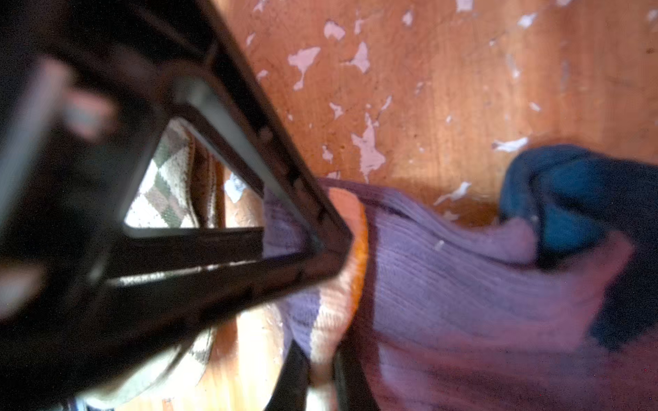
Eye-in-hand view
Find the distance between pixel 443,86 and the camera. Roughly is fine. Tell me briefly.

8cm from the camera.

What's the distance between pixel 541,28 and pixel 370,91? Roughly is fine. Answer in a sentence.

It's about 5cm.

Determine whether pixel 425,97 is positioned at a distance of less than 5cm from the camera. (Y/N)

N

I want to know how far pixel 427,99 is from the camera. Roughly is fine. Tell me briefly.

8cm from the camera.

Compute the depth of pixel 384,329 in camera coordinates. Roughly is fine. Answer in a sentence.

The depth is 9cm.

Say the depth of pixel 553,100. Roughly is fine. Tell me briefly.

About 7cm from the camera.

